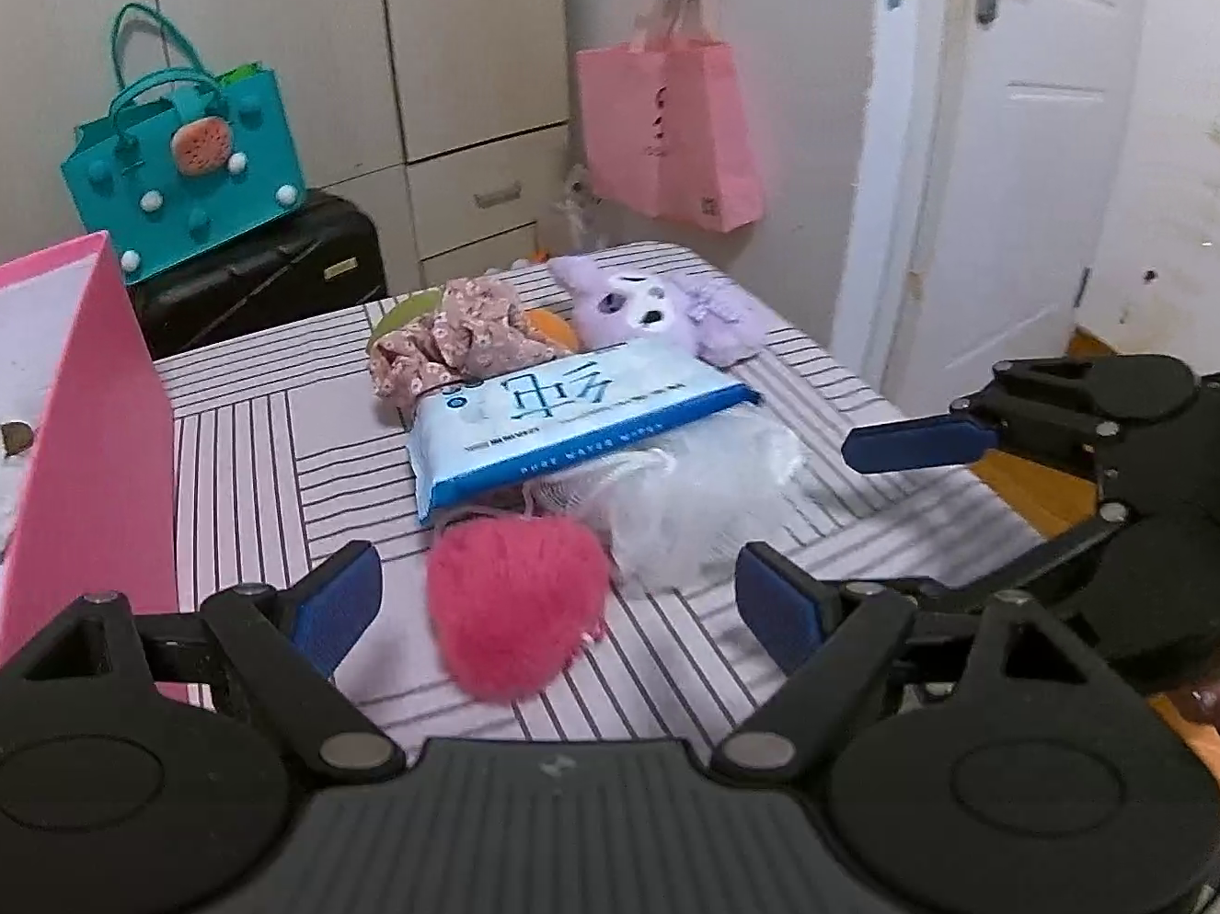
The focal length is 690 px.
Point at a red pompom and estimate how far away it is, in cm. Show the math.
Location: (518, 589)
Endpoints: (429, 610), (603, 610)
Span in the image = 603 − 429 = 174 px
Actual span ≈ 5.6 cm
Distance from the camera = focal length × actual span ÷ span in the image = 690 × 5.6 ÷ 174 = 22.2 cm
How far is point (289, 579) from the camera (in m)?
0.249
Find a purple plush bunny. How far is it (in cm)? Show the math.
Location: (707, 315)
Endpoints: (573, 300), (763, 326)
Span in the image = √((763 − 573)² + (326 − 300)²) = 192 px
Actual span ≈ 10.1 cm
Distance from the camera = focal length × actual span ÷ span in the image = 690 × 10.1 ÷ 192 = 36.3 cm
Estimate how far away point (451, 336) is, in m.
0.284
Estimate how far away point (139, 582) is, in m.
0.204
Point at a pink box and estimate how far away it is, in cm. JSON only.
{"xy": [38, 340], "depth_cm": 27.7}
